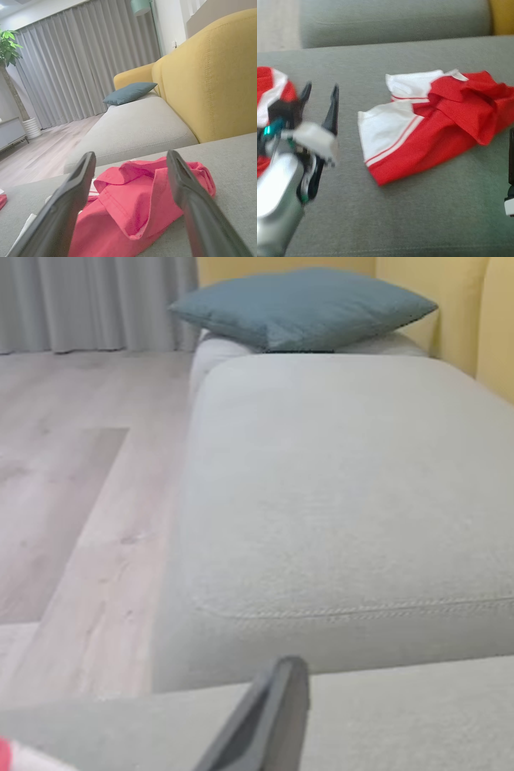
**For point (395, 497) and point (50, 506), whose distance to the camera is larger?**
point (50, 506)

**Which has the lower depth value, point (420, 710) or the blue cushion near (301, 306)?**
point (420, 710)

**Tell me the distance from the viewpoint to point (335, 689). [centimetres]**
approximately 41.7 cm

**camera to point (443, 555) longer than camera to point (420, 380)? Write 1 for yes and 0 for no.**
0

**What's the distance between the blue cushion near (301, 306) and point (335, 689)? [centimetres]**
approximately 135.3 cm

**Find the distance between point (223, 564) and the camera. [centimetres]**
approximately 64.4 cm

